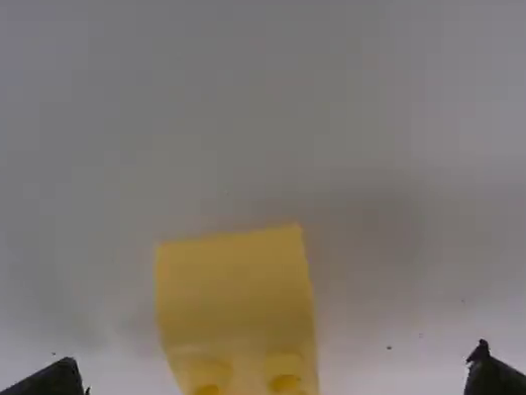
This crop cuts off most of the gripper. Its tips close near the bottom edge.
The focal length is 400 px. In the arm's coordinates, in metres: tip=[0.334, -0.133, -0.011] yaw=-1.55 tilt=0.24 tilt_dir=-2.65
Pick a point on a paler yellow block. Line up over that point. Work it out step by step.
Paler yellow block: pixel (237, 316)
Where the gripper would land: (276, 378)
Gap right in the picture ≈ -0.009 m
Gap up in the picture ≈ 0.023 m
Picture right, in the arm's axes = (cos(yaw), sin(yaw)) = (cos(-1.55), sin(-1.55)) = (0.021, -1.000)
Picture up, in the arm's axes = (-sin(yaw), cos(yaw)) = (1.000, 0.021)
Move = gap right × picture right + gap up × picture up = -0.009 × (0.021, -1.000) + 0.023 × (1.000, 0.021) = (0.023, 0.009) m
Goal = tip + move = (0.334, -0.133) + (0.023, 0.009) = (0.357, -0.124) m
Length of the move = √(0.023² + 0.009²) = 0.025 m
Lined up before the move (within 0.02 m)? 0.025 ≥ 0.02, so no
